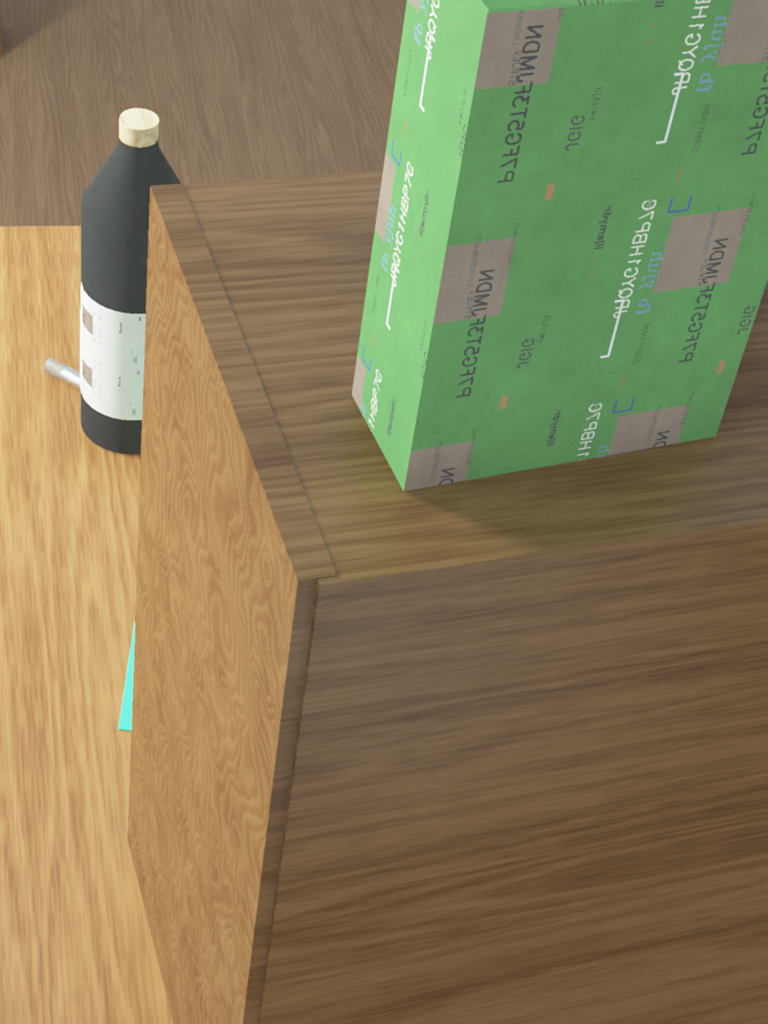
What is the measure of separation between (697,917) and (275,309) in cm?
43.2

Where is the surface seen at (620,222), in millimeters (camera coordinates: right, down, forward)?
(92, -112, 696)

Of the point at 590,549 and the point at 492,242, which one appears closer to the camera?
the point at 492,242

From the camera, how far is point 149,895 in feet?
3.975

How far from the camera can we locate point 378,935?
3.017ft

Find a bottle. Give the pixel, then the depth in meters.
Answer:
(118, 283), 1.441 meters

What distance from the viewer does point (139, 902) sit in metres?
1.245

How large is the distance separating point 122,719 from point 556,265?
0.753 m

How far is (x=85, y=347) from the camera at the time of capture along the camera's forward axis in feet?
4.961

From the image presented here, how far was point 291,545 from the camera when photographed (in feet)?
2.389

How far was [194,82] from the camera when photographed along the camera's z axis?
10.741 ft

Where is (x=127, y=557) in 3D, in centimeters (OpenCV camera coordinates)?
(-21.2, 3.8, 148.1)

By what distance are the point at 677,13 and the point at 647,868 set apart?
1.603 feet

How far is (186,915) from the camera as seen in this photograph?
107.6cm

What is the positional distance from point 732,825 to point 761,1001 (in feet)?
0.730

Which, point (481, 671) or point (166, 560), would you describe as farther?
point (166, 560)

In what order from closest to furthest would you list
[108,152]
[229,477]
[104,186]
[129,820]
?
[229,477] → [129,820] → [104,186] → [108,152]

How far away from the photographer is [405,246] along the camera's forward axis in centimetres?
71.0
